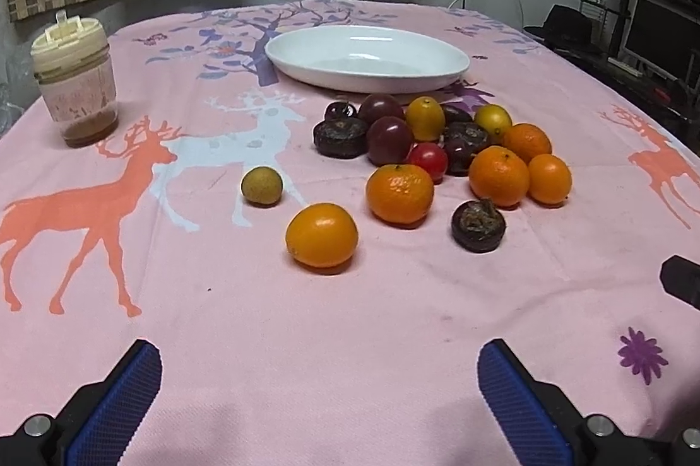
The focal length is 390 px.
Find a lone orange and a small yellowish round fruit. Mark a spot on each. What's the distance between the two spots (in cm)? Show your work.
Lone orange: pixel (322, 238), depth ≈ 20.4 cm
Small yellowish round fruit: pixel (261, 185), depth ≈ 25.1 cm
Gap across the image ≈ 5.2 cm
Depth gap = 25.1 − 20.4 = 4.7 cm
Total distance = √(gap across the image² + depth gap²) = √(5.2² + 4.7²) = 7.0 cm
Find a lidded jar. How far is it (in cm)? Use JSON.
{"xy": [74, 81], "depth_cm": 28.9}
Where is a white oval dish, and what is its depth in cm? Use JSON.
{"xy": [368, 58], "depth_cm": 49.6}
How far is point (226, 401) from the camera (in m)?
0.15
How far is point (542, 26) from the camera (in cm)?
126.8
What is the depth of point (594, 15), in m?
1.12
